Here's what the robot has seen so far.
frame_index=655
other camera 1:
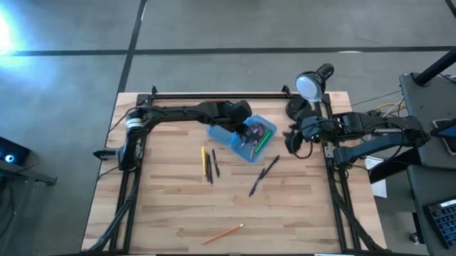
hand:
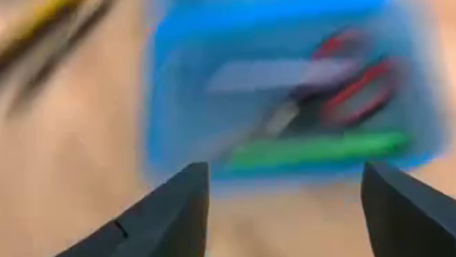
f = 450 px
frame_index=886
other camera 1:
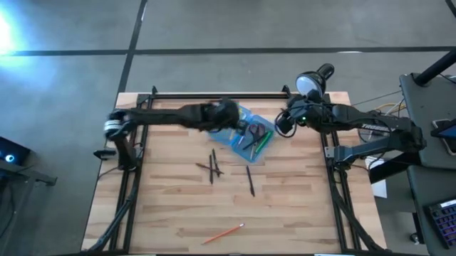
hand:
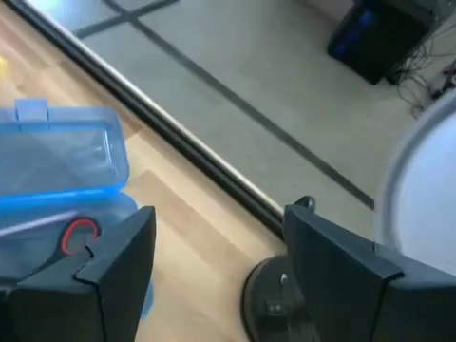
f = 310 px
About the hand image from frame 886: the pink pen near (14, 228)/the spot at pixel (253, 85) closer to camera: the pink pen near (14, 228)
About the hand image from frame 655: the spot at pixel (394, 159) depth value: 13.0 inches
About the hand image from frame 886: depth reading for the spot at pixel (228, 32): 87.7 inches
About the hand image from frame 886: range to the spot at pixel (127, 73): 65.5 inches
